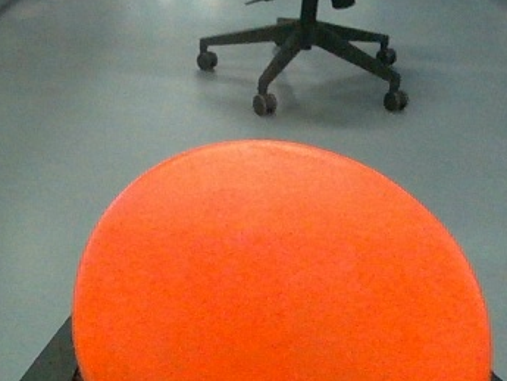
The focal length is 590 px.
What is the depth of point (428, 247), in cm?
6.6
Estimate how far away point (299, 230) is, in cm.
6.7
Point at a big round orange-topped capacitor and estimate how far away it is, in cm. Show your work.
Location: (284, 330)
Edge pixels: (74, 333), (491, 333)
Apparent span = 491 - 74 = 417 px
Real span ≈ 4.5 cm
Depth = focal length * real span / apparent span = 590 * 4.5 / 417 = 6.4 cm
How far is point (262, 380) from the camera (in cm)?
6.0
